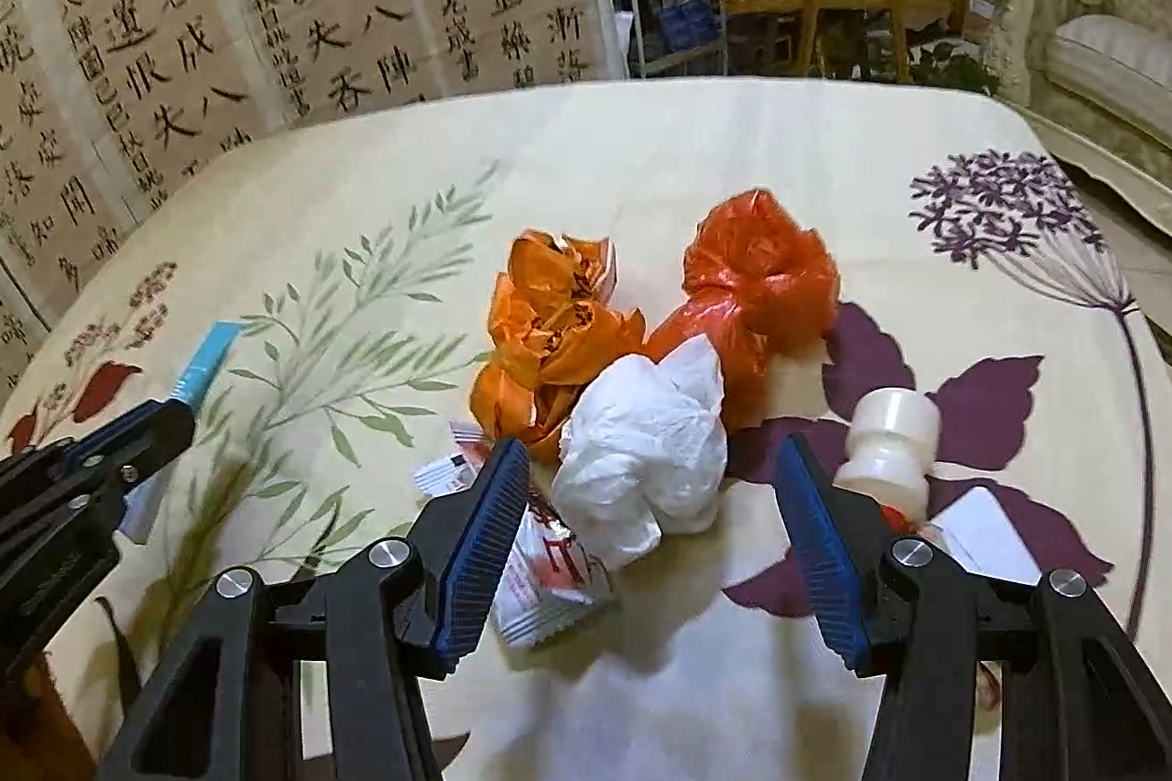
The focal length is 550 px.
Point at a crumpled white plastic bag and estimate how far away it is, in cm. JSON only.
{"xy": [646, 446], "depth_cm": 12.0}
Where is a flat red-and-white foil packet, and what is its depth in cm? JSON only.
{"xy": [554, 581], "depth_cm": 12.4}
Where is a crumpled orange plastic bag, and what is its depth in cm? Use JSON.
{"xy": [544, 339], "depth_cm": 15.2}
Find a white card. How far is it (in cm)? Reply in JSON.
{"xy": [986, 539], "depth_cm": 11.7}
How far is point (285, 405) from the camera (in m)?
0.192
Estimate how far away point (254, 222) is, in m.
0.316
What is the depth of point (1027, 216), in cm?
21.4
